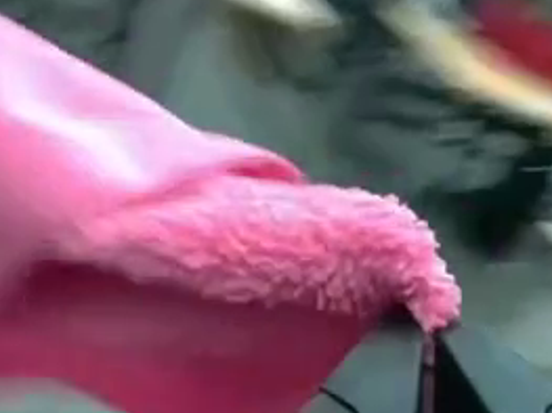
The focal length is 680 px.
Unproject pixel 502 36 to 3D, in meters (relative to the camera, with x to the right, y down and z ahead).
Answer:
(1.112, -0.834, 3.232)

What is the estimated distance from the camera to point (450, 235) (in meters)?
3.584

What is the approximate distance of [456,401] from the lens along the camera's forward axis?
0.079 metres

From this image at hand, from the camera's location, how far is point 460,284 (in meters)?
3.196

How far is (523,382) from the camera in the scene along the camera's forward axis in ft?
0.242

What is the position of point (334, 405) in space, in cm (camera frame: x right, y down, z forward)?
(0.6, 2.1, 7.1)

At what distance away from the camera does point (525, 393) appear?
71mm

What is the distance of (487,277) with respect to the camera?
11.106 ft

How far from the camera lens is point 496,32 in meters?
3.241

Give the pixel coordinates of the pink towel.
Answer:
(393, 269)

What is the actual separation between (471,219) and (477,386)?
384.9cm

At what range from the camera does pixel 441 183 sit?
3.934m
